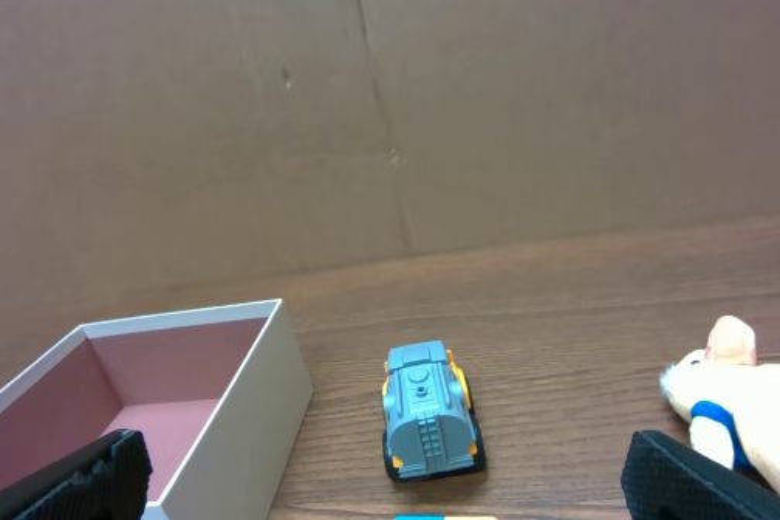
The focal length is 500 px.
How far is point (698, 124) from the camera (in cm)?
51.7
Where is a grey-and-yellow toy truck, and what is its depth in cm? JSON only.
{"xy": [434, 441], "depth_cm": 28.8}
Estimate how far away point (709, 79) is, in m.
0.497
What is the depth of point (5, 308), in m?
0.792
